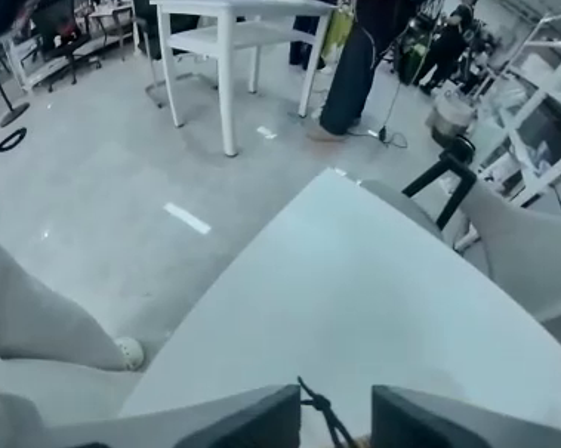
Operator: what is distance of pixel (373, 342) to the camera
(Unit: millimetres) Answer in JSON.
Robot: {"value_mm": 128}
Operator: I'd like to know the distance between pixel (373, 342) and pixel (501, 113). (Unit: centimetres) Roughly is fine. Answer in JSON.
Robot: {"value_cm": 265}
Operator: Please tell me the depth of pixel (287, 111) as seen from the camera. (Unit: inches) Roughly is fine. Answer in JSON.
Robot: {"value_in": 69}
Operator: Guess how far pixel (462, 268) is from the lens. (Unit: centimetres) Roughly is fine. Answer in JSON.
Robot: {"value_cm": 17}
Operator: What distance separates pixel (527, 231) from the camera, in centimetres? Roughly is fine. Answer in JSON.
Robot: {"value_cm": 35}
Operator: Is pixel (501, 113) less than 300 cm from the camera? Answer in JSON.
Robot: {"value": true}
